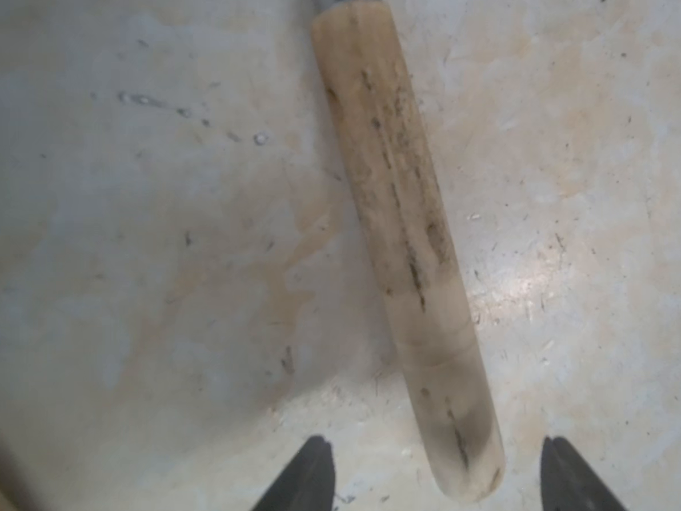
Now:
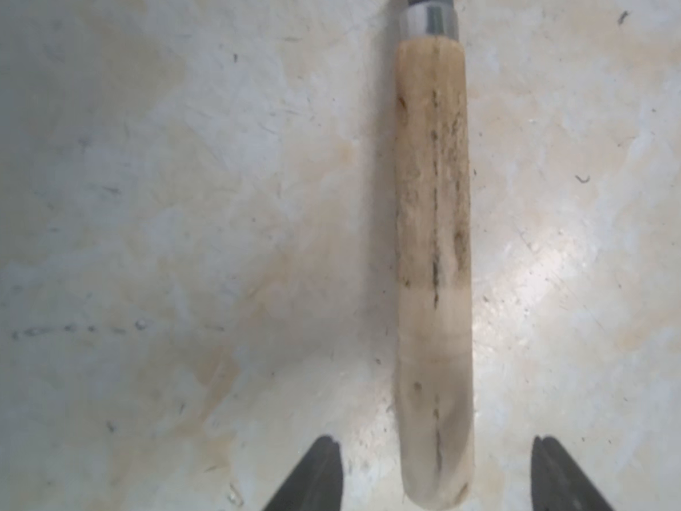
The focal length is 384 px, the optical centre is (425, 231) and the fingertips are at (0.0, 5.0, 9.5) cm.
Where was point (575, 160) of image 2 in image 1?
out of view
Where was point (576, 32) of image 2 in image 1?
out of view
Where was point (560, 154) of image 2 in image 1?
out of view
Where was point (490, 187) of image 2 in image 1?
[637, 140]
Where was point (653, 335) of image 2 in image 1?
out of view
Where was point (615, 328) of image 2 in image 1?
out of view
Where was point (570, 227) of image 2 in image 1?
out of view
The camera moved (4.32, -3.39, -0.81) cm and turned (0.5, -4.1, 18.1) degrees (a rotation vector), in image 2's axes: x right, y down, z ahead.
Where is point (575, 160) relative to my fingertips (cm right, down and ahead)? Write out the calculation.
In image 1: out of view, so can't triangulate
Depth ≈ 13.1 cm
Right of the camera = (x − centre x) × depth / focal length = (575 − 425) × 13.1 / 384 = 5.1 cm
Down from the camera = (y − centre y) × depth / focal length = (160 − 231) × 13.1 / 384 = -2.4 cm
Offset = (right, down, depth) − fingertips = (5.1, -2.4, 13.1) − (0.0, 5.0, 9.5) = (5.1, -7.4, 3.6) cm
Is that point where the fingertips would close? no
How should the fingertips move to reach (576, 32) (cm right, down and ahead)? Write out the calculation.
In image 1: out of view, so can't triangulate
Depth ≈ 12.6 cm
Right of the camera ≈ 5.0 cm
Down from the camera ≈ -6.1 cm
Offset = (right, down, depth) − fingertips = (5.0, -6.1, 12.6) − (0.0, 5.0, 9.5) = (5.0, -11.1, 3.1) cm
Is that point where the fingertips would close? no
